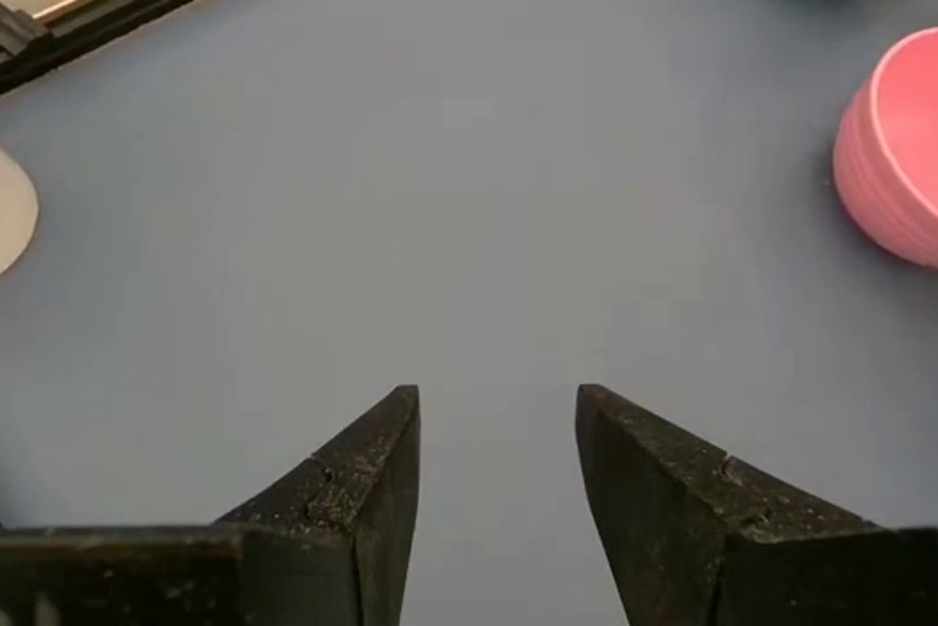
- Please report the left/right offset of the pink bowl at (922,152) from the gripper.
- 30.9 centimetres to the right.
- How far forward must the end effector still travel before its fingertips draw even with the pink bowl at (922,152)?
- 30.1 centimetres.
